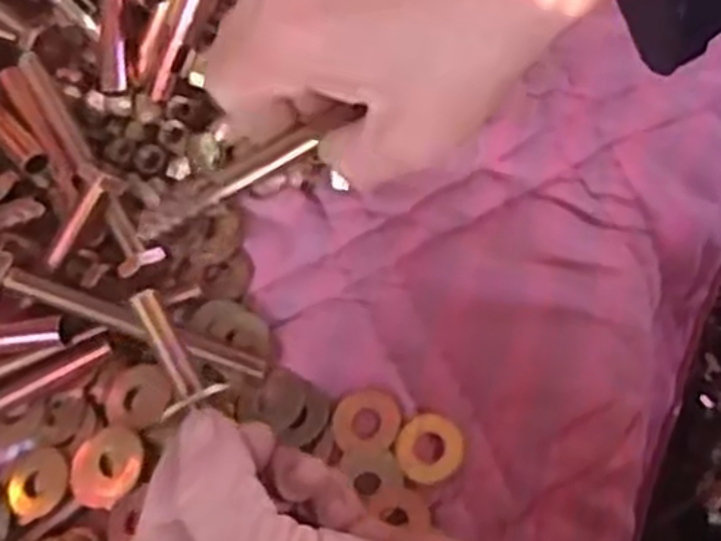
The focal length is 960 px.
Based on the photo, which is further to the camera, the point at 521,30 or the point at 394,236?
the point at 394,236

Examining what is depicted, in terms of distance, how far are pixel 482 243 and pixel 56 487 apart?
0.175 m

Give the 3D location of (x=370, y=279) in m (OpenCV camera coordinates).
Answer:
(0.005, 0.003, 0.379)

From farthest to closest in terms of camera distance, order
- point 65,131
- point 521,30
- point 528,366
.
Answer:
point 65,131
point 528,366
point 521,30

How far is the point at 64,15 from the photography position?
1.366ft

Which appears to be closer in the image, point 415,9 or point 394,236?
point 415,9

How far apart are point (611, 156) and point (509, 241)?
0.172 ft

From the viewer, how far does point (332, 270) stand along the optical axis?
1.267 ft

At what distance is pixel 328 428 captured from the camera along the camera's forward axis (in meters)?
0.367

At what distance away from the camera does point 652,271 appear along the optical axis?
36.4 centimetres

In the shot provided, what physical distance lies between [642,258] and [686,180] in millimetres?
41

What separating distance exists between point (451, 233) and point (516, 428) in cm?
8.0

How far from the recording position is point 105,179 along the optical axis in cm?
38.4

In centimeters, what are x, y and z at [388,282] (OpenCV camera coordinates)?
(1.2, 0.4, 37.6)

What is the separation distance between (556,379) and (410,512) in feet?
0.224

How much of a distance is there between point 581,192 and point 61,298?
0.196 meters

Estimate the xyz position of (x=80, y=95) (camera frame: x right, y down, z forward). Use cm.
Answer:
(-11.2, -7.3, 42.5)

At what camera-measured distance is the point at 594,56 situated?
368mm

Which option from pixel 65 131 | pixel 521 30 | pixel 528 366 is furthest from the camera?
pixel 65 131

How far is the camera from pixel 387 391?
0.363 m

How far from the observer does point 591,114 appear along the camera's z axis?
1.213ft

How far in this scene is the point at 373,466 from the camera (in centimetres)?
35.4
